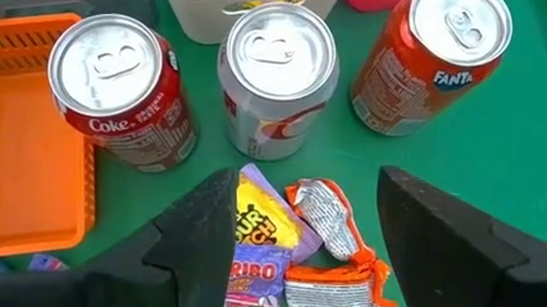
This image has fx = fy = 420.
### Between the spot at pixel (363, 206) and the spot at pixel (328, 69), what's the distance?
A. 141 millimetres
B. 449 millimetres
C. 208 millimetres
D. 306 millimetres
A

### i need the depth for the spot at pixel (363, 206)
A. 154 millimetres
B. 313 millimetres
B

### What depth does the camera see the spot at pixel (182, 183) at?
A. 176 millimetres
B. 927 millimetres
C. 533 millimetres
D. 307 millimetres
D

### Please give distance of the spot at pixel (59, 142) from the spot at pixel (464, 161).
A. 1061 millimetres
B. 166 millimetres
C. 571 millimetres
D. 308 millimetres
D

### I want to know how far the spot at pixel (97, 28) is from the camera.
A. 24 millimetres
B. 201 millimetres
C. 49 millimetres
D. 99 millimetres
B

